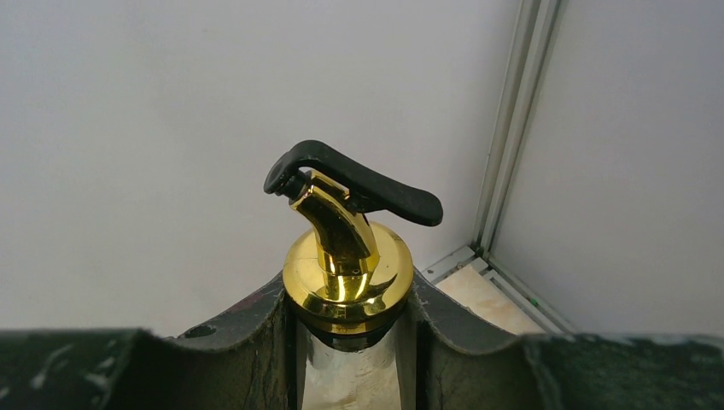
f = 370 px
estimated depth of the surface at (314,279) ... 10 cm
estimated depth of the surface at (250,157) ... 31 cm
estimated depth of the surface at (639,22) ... 32 cm
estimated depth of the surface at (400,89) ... 36 cm
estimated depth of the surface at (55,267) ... 27 cm
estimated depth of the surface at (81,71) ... 22 cm
